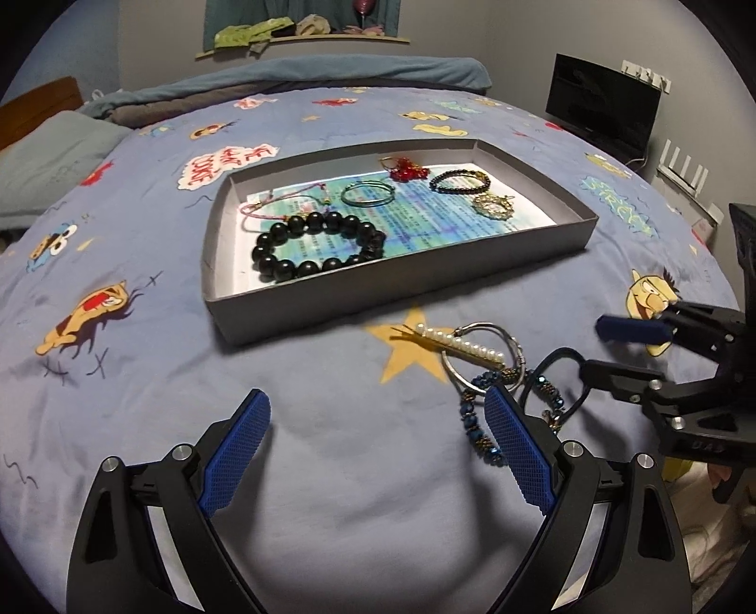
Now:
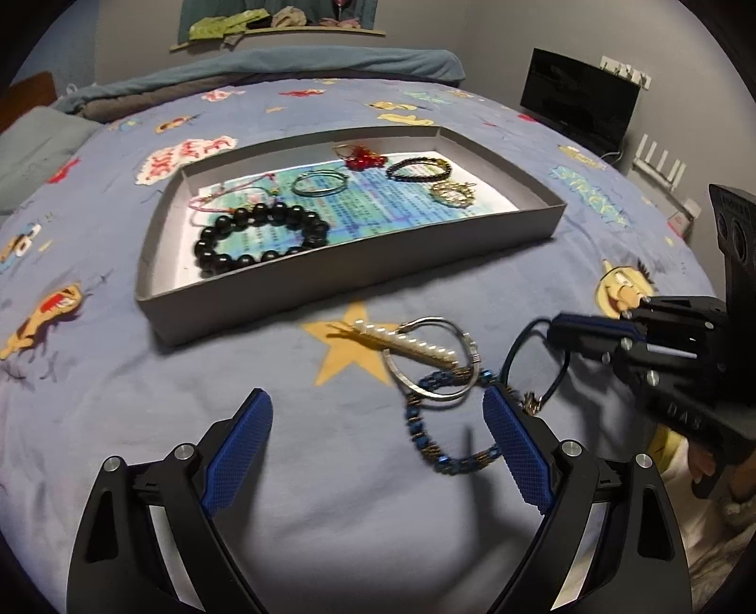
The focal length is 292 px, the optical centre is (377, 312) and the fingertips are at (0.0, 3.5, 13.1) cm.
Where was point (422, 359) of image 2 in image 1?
[475, 360]
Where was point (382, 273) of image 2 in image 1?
[437, 282]
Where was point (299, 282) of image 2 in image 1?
[362, 288]
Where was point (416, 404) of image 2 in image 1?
[470, 400]
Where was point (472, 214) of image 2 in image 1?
[514, 227]
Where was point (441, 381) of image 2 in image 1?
[491, 380]
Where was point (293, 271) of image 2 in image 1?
[356, 279]
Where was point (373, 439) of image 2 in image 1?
[432, 432]
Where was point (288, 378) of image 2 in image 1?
[355, 376]
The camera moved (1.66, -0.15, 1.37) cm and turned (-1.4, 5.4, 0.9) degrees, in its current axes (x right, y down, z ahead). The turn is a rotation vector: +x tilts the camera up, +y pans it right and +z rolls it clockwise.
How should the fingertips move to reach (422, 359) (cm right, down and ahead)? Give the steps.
In image 1: (475, 360)
Lens distortion: too large to triangulate
Estimated depth ≈ 14.4 cm
Right of the camera = (x − centre x) × depth ÷ focal length = (422 − 377) × 14.4 ÷ 292 = 2.2 cm
Down from the camera = (y − centre y) × depth ÷ focal length = (359 − 312) × 14.4 ÷ 292 = 2.3 cm
Offset = (right, down, depth) − fingertips = (2.2, 2.3, 14.4) − (0.0, 3.5, 13.1) = (2.2, -1.2, 1.3) cm
Between the fingers? no
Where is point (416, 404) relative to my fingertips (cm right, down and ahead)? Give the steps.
In image 1: (470, 400)
Lens distortion: too large to triangulate
Estimated depth ≈ 13.0 cm
Right of the camera ≈ 1.8 cm
Down from the camera ≈ 4.3 cm
Offset = (right, down, depth) − fingertips = (1.8, 4.3, 13.0) − (0.0, 3.5, 13.1) = (1.8, 0.8, -0.1) cm
Between the fingers? yes
